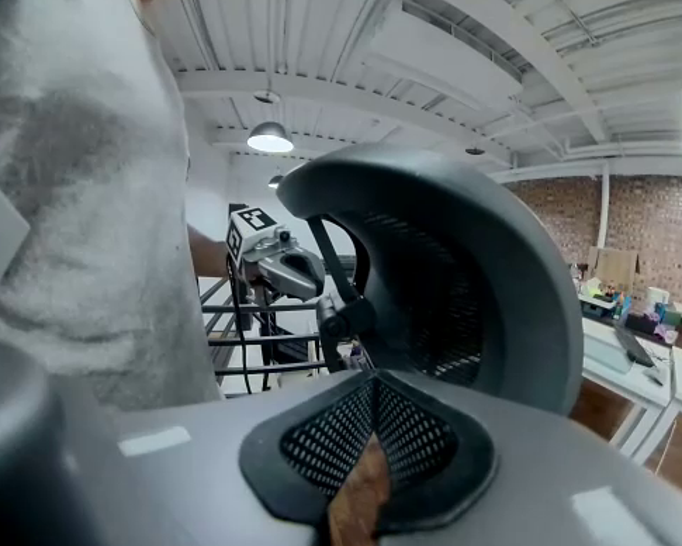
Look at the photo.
The distance between the camera and pixel (387, 107) comes out to 7 feet.
Along the camera's viewing axis, pixel (321, 99) is 7 feet out.
The depth of pixel (232, 178) exceeds that of pixel (509, 176) by 7 feet.
Looking through the camera, pixel (301, 259) is about 1 foot away.
From where the picture was taken, pixel (359, 131) is about 11 feet away.
The distance between the camera and pixel (241, 113) comes out to 9 feet.
